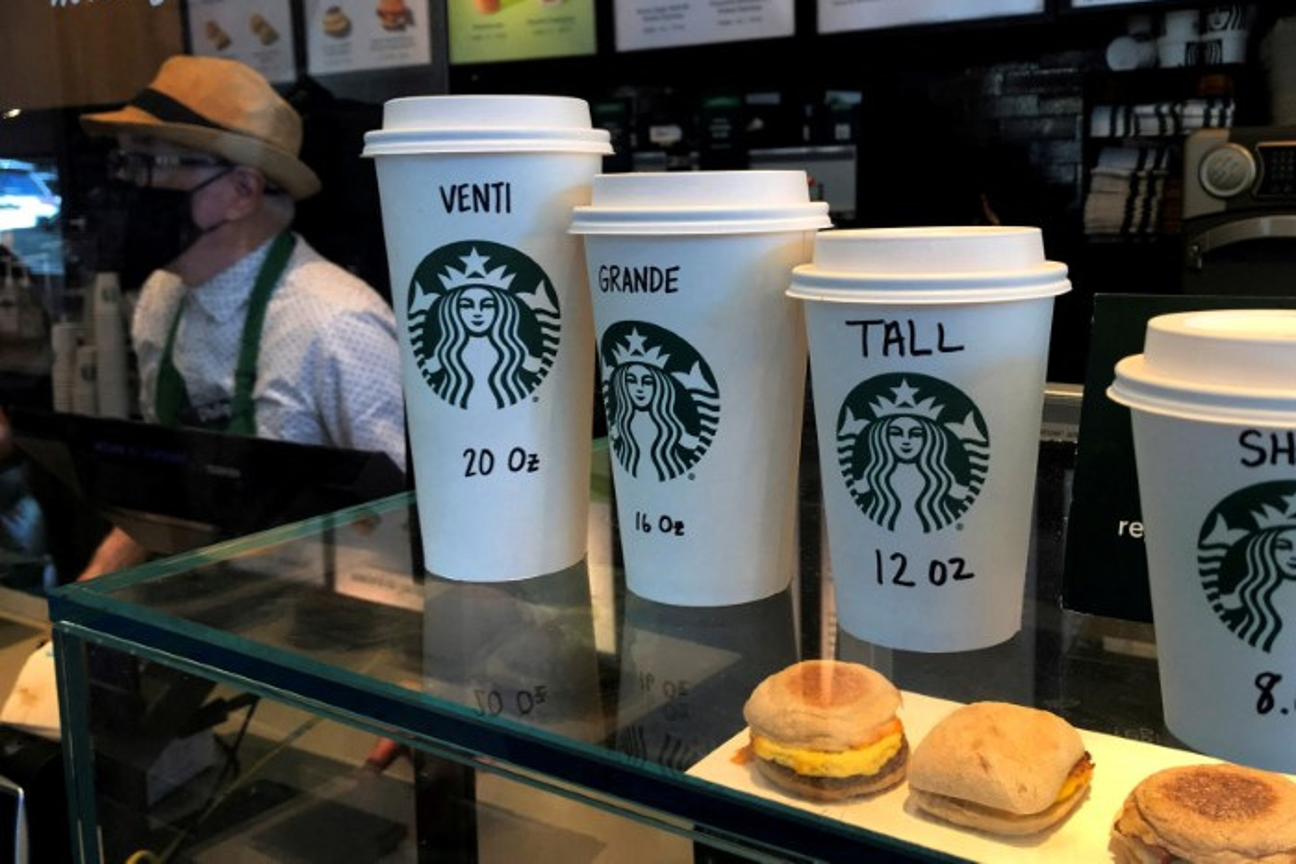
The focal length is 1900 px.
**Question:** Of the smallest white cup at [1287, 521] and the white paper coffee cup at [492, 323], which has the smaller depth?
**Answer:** The smallest white cup

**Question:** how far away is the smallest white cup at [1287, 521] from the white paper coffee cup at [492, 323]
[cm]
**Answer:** 27.2 cm

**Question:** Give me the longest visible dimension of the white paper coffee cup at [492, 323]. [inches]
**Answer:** 6.3 in

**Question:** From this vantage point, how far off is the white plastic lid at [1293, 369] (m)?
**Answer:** 0.460 m

